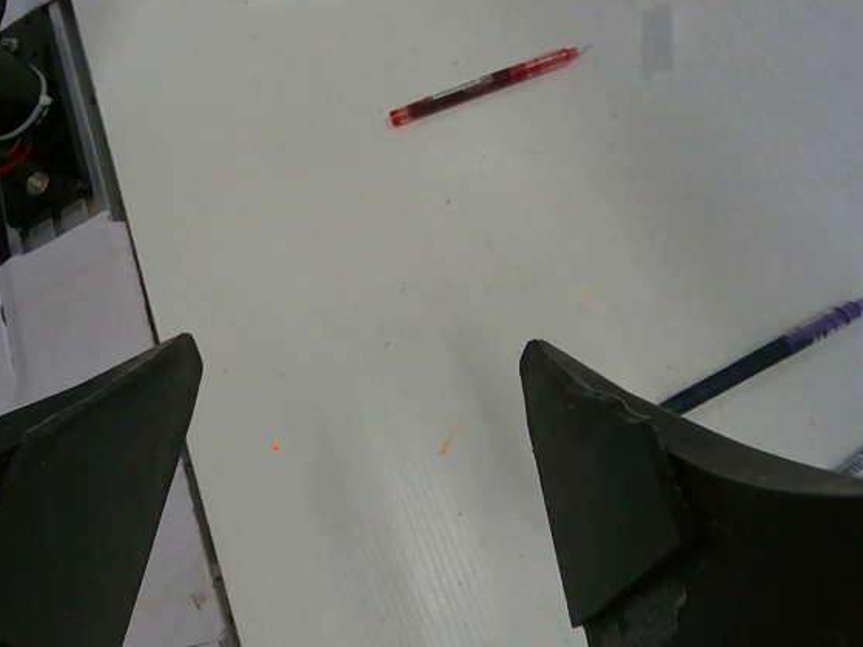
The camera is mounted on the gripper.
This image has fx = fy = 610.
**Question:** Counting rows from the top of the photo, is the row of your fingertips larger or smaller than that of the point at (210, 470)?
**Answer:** smaller

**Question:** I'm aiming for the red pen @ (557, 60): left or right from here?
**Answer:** right

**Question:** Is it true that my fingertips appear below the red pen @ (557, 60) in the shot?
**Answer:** yes

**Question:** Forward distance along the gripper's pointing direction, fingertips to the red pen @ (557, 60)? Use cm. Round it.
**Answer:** roughly 24 centimeters

